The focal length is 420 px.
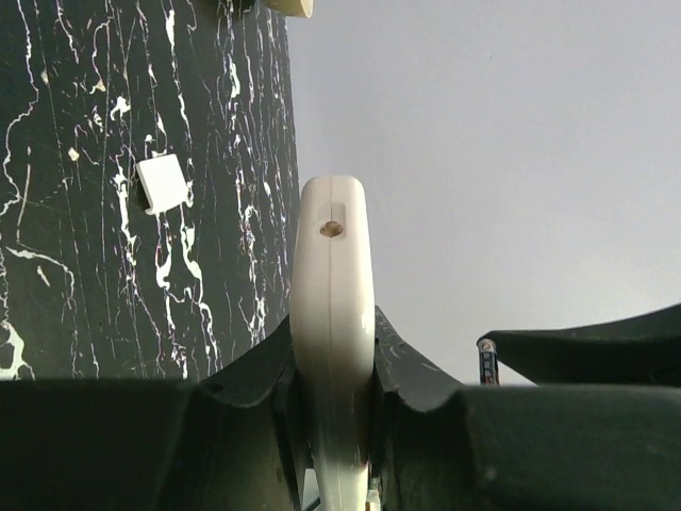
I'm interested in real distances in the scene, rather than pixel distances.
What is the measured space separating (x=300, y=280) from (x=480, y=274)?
730mm

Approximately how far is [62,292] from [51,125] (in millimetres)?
80

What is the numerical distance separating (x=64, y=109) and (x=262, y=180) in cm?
31.1

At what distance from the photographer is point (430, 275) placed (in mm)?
776

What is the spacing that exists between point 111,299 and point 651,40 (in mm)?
848

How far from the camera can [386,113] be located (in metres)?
0.732

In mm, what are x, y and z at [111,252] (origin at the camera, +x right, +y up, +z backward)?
(-132, 4, -236)

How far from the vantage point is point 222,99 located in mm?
402

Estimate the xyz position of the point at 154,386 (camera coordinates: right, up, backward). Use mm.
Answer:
(-16, -11, -34)

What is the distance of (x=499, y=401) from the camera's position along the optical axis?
0.110ft

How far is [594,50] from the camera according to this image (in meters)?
0.675

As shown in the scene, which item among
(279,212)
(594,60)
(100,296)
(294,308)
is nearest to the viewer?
(294,308)

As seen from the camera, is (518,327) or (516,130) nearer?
(516,130)

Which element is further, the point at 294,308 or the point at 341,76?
the point at 341,76

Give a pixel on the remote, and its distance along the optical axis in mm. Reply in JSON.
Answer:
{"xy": [333, 320], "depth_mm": 79}

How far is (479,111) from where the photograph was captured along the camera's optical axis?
714 millimetres

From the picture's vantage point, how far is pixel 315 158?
0.758m

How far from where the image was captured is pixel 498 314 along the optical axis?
2.538ft
